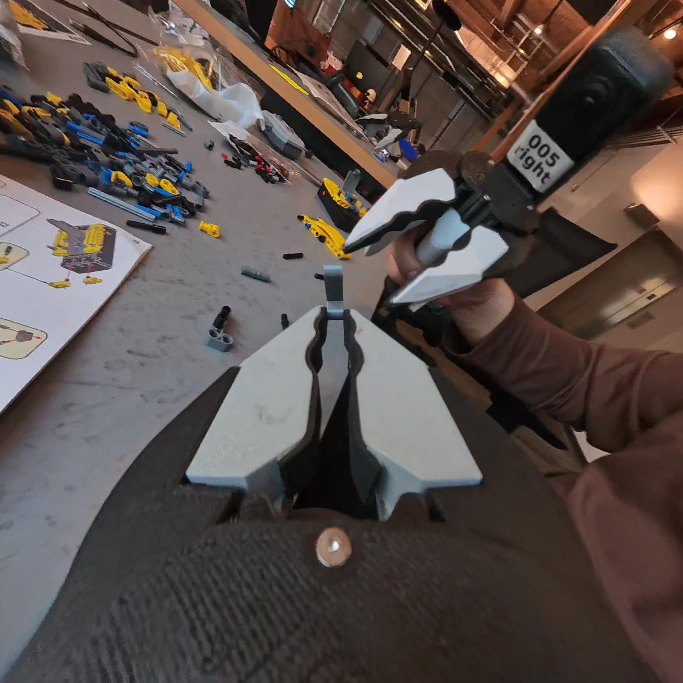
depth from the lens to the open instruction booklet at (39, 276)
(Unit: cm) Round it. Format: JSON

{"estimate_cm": 14}

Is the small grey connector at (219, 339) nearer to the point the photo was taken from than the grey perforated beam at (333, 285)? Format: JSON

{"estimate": false}

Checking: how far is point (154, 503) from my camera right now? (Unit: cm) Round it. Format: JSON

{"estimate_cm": 6}

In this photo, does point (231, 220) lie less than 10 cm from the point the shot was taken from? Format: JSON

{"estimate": false}

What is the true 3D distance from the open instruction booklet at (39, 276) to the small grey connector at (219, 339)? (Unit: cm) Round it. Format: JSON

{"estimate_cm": 9}

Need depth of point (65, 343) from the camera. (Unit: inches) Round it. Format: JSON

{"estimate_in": 5}

